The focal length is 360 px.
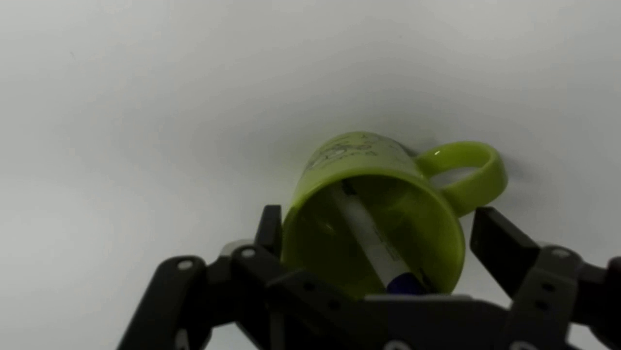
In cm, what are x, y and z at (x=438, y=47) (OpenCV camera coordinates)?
(7.9, -8.0, 22.1)

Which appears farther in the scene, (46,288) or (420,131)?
(46,288)

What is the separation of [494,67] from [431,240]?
11.6cm

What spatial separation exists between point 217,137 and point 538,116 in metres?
0.213

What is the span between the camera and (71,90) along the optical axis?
248 millimetres

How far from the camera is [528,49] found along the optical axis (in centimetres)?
21.8

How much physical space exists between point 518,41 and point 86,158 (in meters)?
0.303

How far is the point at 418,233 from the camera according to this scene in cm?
22.0

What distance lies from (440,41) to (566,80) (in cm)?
8.3

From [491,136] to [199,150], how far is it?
20.0cm

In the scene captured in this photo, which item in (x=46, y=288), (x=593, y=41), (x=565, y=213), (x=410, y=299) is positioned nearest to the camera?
(x=410, y=299)

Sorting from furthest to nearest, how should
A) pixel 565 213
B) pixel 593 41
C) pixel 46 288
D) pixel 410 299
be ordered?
1. pixel 46 288
2. pixel 565 213
3. pixel 593 41
4. pixel 410 299

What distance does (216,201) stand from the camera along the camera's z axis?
265 mm

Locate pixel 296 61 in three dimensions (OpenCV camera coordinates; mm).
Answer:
(-11, -74, 230)

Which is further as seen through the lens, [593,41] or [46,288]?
[46,288]

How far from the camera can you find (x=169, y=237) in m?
0.277

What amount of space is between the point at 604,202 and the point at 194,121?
11.24 inches

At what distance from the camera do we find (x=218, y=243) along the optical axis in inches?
10.82

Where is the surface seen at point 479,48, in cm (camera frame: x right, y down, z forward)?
(10.3, -7.9, 22.0)

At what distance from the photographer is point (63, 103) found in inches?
9.88

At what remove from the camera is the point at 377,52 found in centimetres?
22.5

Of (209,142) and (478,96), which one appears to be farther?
(209,142)

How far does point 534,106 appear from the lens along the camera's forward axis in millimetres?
227
